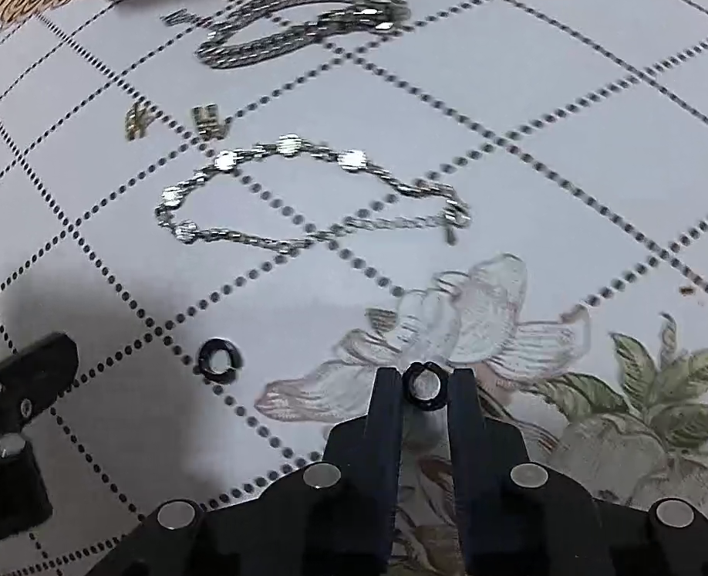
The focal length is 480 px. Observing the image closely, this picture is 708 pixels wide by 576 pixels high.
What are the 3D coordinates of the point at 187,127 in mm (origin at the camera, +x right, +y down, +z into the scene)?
(-62, -57, 161)

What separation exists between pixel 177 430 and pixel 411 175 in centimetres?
10.8

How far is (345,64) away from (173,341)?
109mm

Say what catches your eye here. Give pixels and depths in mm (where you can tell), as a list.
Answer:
- thick silver chain (305, 23)
- small black ring (426, 382)
- beaded chain (305, 201)
- tabletop (621, 108): 133 mm

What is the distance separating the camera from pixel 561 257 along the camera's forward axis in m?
0.128

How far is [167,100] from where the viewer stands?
165 mm

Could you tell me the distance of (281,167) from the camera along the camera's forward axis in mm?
150

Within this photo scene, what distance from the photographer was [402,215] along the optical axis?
5.49 inches

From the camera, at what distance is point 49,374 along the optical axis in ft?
0.377

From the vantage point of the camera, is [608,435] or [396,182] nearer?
[608,435]

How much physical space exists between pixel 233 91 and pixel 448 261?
3.91 inches

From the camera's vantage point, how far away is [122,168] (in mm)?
163

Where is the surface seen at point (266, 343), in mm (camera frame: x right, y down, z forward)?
(-26, 17, 140)

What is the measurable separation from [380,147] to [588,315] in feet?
0.266

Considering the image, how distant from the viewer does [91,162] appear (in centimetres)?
16.7

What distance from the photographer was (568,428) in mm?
119

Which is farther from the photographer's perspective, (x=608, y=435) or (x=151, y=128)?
(x=151, y=128)
